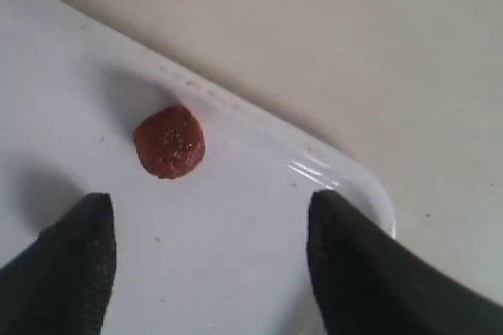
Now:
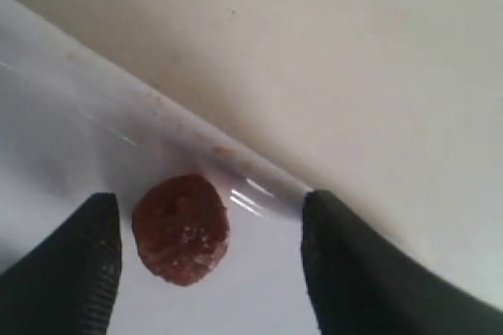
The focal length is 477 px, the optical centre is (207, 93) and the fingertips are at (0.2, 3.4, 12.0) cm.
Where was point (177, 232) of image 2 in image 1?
[166, 145]
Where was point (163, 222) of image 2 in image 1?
[157, 139]
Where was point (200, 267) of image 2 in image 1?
[184, 165]
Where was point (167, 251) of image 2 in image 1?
[160, 157]
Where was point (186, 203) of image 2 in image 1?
[173, 125]
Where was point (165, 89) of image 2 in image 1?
[150, 44]
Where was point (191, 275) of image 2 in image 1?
[178, 171]
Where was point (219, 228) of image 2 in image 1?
[197, 138]
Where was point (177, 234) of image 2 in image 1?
[167, 146]
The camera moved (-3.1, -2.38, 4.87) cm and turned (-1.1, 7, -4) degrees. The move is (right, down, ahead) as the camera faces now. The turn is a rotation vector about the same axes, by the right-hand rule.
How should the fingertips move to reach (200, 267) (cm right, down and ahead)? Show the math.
Same point in image 1: (184, 165)
Lens distortion: small
With the camera's turn undone = (184, 165) rotated by (1.1, -7, 4) degrees = (120, 153)
Disparity in y = 153 - 267 = -114 px
Pixels from centre = 153 - 93 = 60 px
Depth = (focal length * move down - pixels from centre * move ahead) / disparity = (477 * (-2.38) - 60 * 4.87) / (-114) = (-1135.26 - 292.2) / (-114) = -1427.46 / (-114) = 12.5 cm
Right of the camera = (x - centre x) * depth / focal length = (200 - 207) * 12.5 / 477 = -0.2 cm
Down from the camera = (y - centre y) * depth / focal length = (267 - 93) * 12.5 / 477 = 4.6 cm
From the fingertips = (right, down, depth) - fingertips = (-0.2, 4.6, 12.5) - (0.2, 3.4, 12.0) = (-0.4, 1.2, 0.5) cm
Between the fingers? maybe
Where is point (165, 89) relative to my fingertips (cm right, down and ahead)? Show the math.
Same point in image 1: (150, 44)
Lens distortion: small
With the camera's turn undone = (150, 44) rotated by (1.1, -7, 4) degrees = (94, 28)
Disparity in x = 94 - 165 = -71 px
Pixels from centre = 94 - 207 = -113 px
Depth = (focal length * move right - pixels from centre * move ahead) / disparity = (477 * (-3.1) - (-113) * 4.87) / (-71) = (-1478.7 - (-550.31)) / (-71) = -928.39 / (-71) = 13.1 cm
Right of the camera = (x - centre x) * depth / focal length = (165 - 207) * 13.1 / 477 = -1.2 cm
Down from the camera = (y - centre y) * depth / focal length = (89 - 93) * 13.1 / 477 = -0.1 cm
From the fingertips = (right, down, depth) - fingertips = (-1.2, -0.1, 13.1) - (0.2, 3.4, 12.0) = (-1.4, -3.5, 1.1) cm
Between the fingers? no
